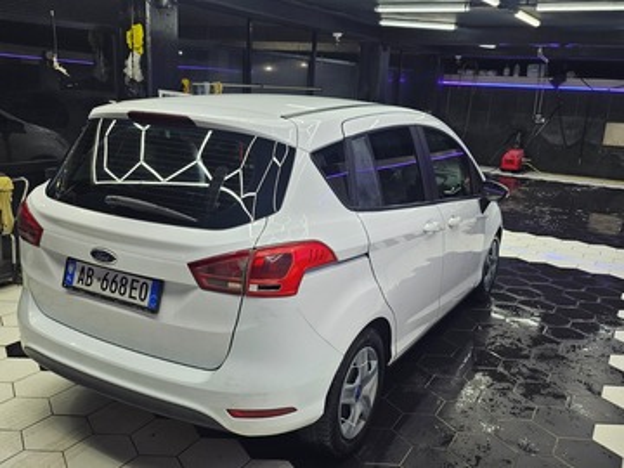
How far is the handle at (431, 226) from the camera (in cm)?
298.5
